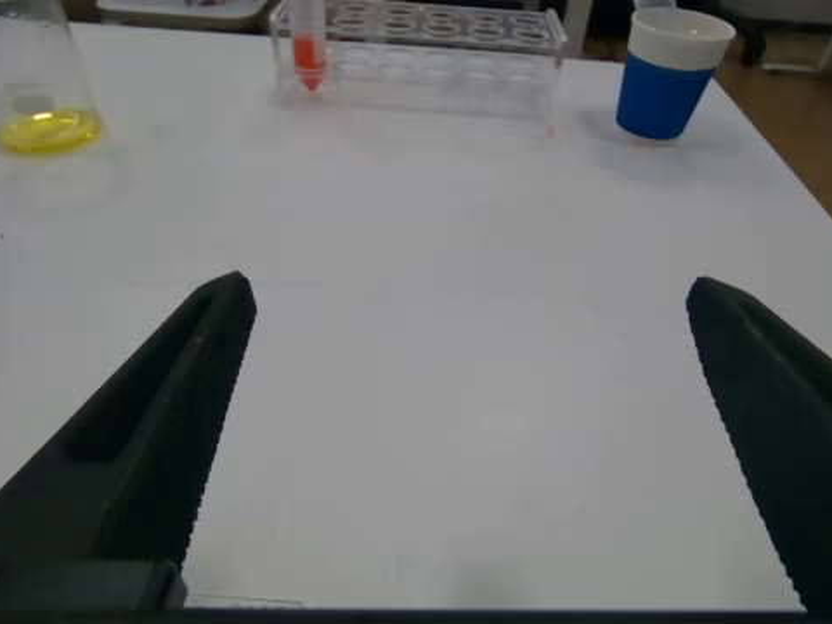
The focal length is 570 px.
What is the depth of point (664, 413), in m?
0.283
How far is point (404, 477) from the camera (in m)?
0.249
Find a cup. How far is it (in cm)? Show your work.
Position in the image: (682, 37)
Edges: (626, 67), (708, 81)
Apparent size = √((708 - 626)² + (81 - 67)²) = 83 px
True size ≈ 6.4 cm
Distance = focal length · true size / apparent size = 570 · 6.4 / 83 = 44.0 cm
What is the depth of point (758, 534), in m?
0.240
